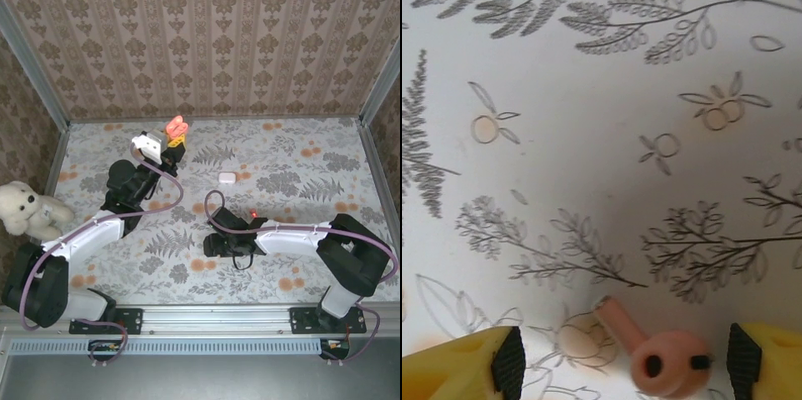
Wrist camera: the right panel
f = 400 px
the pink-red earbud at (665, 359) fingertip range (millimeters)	10
